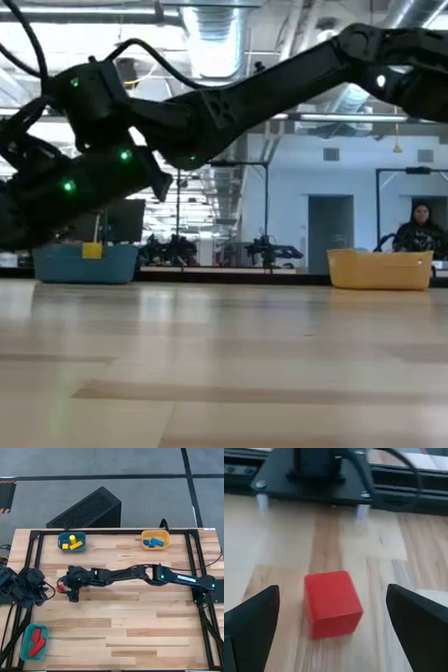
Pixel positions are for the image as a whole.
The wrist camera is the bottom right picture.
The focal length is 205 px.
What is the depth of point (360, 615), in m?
0.116
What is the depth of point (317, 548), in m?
0.181
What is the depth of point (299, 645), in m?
0.124
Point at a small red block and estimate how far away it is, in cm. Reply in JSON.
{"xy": [332, 604], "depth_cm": 11.4}
